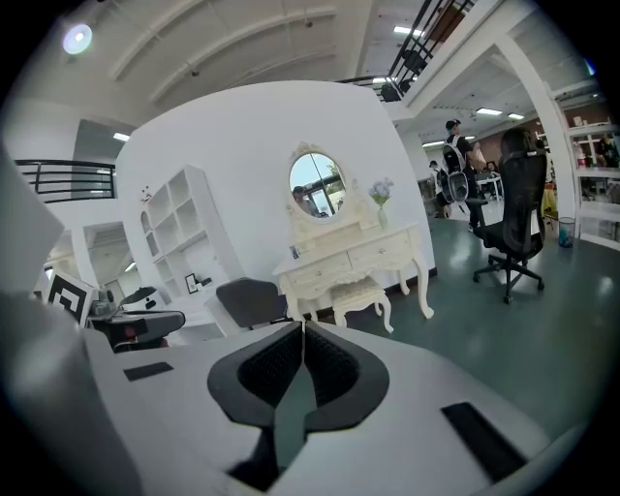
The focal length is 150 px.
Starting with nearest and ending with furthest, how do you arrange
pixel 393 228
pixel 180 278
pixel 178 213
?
pixel 393 228
pixel 178 213
pixel 180 278

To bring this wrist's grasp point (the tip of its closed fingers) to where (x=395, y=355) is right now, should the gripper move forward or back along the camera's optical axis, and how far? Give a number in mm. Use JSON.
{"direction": "back", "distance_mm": 46}

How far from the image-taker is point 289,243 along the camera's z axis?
4.220 feet

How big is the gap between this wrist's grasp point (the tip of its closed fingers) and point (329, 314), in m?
1.48

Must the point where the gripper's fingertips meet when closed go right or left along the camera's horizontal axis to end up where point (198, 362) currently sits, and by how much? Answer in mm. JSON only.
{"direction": "left", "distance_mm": 47}

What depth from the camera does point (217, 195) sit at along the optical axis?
1.25 meters

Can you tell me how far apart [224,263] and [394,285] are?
63.94 inches

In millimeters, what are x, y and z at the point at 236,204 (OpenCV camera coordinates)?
(-666, -400, 1255)

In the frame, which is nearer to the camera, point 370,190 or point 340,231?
point 370,190

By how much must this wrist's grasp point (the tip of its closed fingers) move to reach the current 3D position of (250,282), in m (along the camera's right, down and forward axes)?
(-0.353, 0.157, 0.753)

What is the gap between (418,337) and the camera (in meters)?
0.80

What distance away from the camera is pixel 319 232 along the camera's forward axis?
1.20 meters

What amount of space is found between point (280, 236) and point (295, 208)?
281mm

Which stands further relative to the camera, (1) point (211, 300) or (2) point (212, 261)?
(2) point (212, 261)

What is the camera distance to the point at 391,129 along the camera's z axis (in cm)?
104.1

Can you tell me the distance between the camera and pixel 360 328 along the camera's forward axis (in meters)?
1.13

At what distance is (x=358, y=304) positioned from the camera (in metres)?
0.91

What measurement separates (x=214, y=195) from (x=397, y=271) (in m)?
1.88

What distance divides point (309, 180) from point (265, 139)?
547 mm

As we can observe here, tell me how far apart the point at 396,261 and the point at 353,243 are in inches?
11.67

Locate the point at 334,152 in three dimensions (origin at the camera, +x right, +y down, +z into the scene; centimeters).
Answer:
(21.3, -80.1, 110.0)

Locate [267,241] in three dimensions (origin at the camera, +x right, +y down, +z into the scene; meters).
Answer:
(-0.372, -0.059, 1.302)

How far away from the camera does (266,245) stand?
4.297 feet

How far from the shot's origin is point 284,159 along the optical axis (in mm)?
1133

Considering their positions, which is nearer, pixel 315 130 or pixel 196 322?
pixel 196 322

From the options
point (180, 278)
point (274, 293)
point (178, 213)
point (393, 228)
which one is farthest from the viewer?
point (180, 278)

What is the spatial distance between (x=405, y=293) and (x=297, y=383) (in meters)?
1.22
